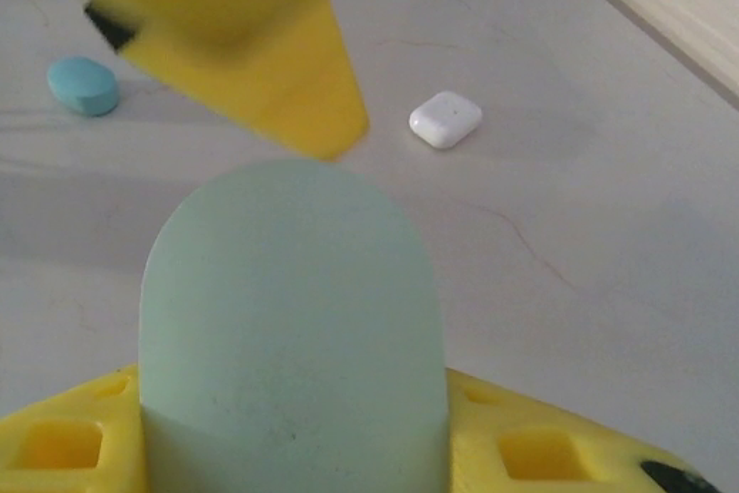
Across the image, toward the teal oval case at (81, 86), which way does the pale green charging case at (291, 339) need to go? Left or right?
[a] left
[b] right
[a] left
Is the white case at (446, 120) closer to the camera than the pale green charging case at (291, 339)? Pick closer if so, farther if not.
[a] farther
[b] closer
[a] farther
If the teal oval case at (81, 86) were pushed to the pale green charging case at (291, 339), would it move closer to the viewer or farther from the viewer?
[a] farther
[b] closer
[b] closer
Judging by the photo, is the white case at (446, 120) more to the left or more to the right than the teal oval case at (81, 86)?
[a] left
[b] right
[b] right
To put the white case at (446, 120) at the pale green charging case at (291, 339), which way in the frame must it move? Pick up or down.
[a] down
[b] up
[a] down
The gripper's maximum opening is 8cm. Is the teal oval case at (81, 86) too wide to go between the fingers?
[a] Yes
[b] No
[b] No
